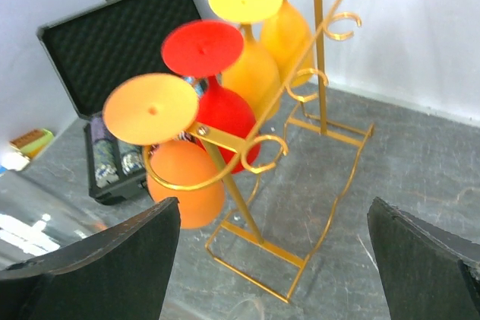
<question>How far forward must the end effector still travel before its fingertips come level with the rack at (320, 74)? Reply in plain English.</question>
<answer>Ignoring sideways offset, the rack at (320, 74) is ahead of the fingertips along the approach axis by 319 mm.</answer>
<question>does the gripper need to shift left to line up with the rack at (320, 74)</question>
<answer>no</answer>
